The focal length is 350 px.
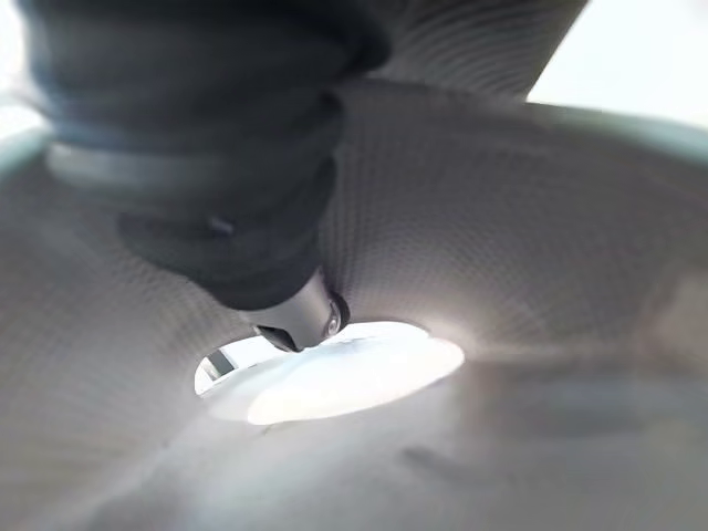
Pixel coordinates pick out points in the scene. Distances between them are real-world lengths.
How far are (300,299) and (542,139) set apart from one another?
0.210 feet

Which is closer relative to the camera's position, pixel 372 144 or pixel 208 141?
pixel 208 141

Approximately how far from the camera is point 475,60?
7.2cm

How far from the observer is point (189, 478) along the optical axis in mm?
89

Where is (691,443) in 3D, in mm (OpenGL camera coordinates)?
(81, -37, -79)

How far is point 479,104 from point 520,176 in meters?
0.025

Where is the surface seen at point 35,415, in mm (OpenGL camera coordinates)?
(-59, -26, -68)

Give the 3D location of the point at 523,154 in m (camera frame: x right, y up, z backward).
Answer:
(0.045, 0.031, -0.084)

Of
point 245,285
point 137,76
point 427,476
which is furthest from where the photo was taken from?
point 427,476

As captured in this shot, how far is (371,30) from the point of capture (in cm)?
4.4

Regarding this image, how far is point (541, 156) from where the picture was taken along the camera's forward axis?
81 millimetres

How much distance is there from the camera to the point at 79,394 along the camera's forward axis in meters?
0.073

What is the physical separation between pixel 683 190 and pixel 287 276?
7.7cm

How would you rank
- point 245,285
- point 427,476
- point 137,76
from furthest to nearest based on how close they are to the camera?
1. point 427,476
2. point 245,285
3. point 137,76

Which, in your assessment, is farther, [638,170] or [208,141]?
[638,170]

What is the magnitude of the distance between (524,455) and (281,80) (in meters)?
0.099

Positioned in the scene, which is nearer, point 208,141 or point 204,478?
point 208,141

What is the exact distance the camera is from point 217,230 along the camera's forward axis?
0.052m

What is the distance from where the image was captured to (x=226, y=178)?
45mm

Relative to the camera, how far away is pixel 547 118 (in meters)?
0.072

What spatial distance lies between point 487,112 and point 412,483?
88 mm

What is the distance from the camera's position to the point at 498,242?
0.319 ft
